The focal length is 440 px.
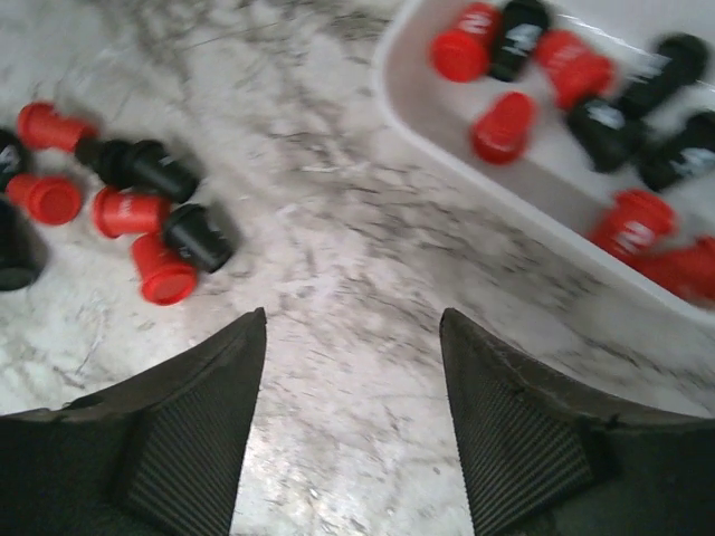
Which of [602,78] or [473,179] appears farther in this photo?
[602,78]

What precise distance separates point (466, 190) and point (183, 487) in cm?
24.1

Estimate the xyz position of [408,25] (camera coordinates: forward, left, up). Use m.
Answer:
(0.244, -0.027, 0.138)

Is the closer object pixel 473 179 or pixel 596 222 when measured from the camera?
pixel 473 179

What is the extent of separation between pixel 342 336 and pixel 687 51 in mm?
257

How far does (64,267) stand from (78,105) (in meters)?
0.13

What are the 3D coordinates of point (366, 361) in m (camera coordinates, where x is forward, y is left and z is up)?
(0.280, -0.005, -0.058)

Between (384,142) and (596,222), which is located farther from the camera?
(384,142)

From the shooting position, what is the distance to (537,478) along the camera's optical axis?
7.2 centimetres

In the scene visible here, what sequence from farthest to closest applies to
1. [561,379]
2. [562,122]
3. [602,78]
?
[562,122]
[602,78]
[561,379]

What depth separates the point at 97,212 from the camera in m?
0.29

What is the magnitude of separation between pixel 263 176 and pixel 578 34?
9.05 inches

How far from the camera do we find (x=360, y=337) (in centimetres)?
28.3

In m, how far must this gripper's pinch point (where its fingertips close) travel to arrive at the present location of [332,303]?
0.14

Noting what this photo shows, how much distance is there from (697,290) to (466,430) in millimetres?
189

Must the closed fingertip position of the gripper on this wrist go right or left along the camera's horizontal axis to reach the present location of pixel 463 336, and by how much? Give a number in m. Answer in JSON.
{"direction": "right", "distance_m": 0.034}

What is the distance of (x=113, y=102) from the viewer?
1.115ft

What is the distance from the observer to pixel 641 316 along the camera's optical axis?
25.8 cm

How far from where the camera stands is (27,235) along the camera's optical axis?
13.17 inches

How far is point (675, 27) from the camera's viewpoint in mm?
253

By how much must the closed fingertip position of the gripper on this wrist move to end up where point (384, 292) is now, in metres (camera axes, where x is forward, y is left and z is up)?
(0.136, -0.022, 0.004)

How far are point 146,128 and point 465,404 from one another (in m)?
0.32

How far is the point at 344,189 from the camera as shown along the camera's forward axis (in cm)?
29.9

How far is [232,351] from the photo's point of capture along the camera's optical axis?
0.362ft

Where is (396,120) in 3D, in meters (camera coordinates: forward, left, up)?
(0.231, -0.019, 0.079)

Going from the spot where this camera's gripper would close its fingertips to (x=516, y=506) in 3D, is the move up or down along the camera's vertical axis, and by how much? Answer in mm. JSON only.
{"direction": "down", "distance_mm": 27}

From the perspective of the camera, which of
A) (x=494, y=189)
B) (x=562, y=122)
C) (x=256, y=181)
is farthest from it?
(x=256, y=181)
